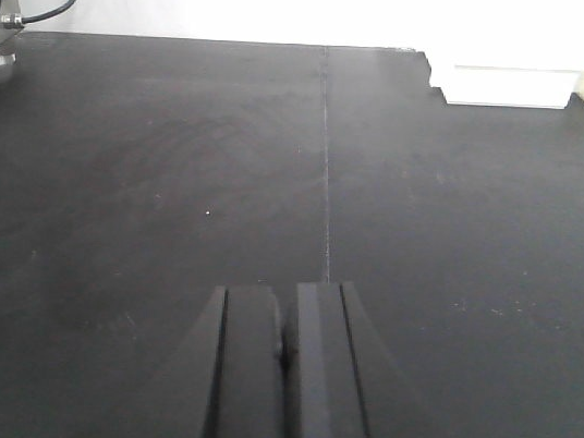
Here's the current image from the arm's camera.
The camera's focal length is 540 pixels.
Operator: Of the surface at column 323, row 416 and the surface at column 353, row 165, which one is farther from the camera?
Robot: the surface at column 353, row 165
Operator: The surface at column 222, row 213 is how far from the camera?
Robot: 0.41 meters
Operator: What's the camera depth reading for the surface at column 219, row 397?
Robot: 0.08 meters
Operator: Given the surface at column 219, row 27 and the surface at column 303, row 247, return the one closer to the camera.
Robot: the surface at column 303, row 247
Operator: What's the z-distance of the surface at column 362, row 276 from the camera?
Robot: 0.36 meters
